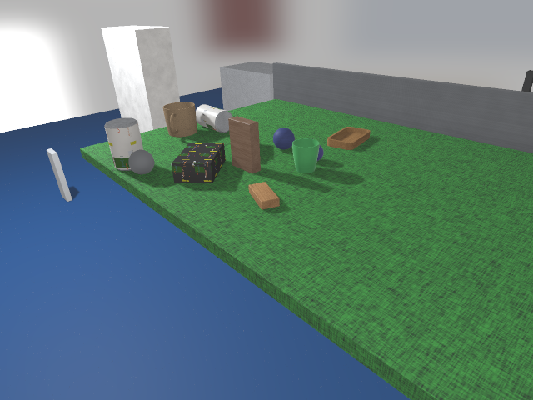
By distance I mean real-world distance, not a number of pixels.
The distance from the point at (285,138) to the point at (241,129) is 15.8cm.
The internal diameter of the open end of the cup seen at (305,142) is 5.7cm.
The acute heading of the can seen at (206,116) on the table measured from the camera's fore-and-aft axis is 40°.
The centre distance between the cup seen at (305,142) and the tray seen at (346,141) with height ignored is 22.8cm.
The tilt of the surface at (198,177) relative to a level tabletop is 90°.
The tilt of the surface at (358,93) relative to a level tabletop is 90°.
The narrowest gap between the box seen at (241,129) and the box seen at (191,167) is 2.3cm.
